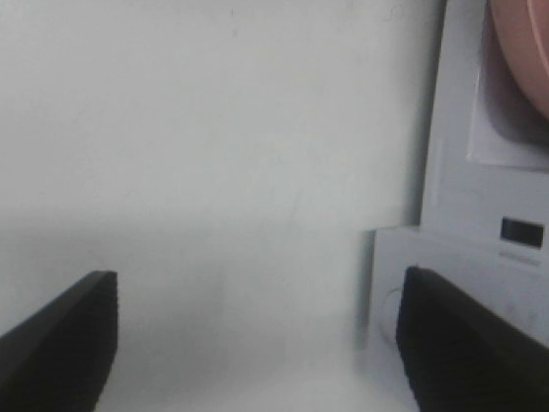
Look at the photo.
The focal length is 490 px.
**Looking at this photo, what's the depth of pixel (113, 333)?
A: 0.068 m
B: 0.117 m**
B

**Looking at this photo, what's the depth of pixel (193, 0)?
A: 0.162 m
B: 0.333 m
C: 0.232 m**
C

**Looking at this photo, what's the depth of pixel (384, 16)?
A: 0.292 m
B: 0.137 m
C: 0.624 m**
A

**Looking at this photo, what's the depth of pixel (153, 164)?
A: 0.236 m
B: 0.116 m**
A

**Looking at this photo, what's the depth of pixel (63, 274)?
A: 0.224 m
B: 0.393 m**
A

**Looking at this photo, what's the depth of pixel (465, 142)?
A: 0.399 m
B: 0.245 m
C: 0.650 m
D: 0.150 m**
B

**What's the depth of pixel (55, 45) in this frame?
A: 0.207 m
B: 0.303 m**
A

**In three-dimensional space, how far apart are pixel (55, 45) and pixel (384, 16)?
A: 0.885 m
B: 0.186 m
C: 0.406 m**
B

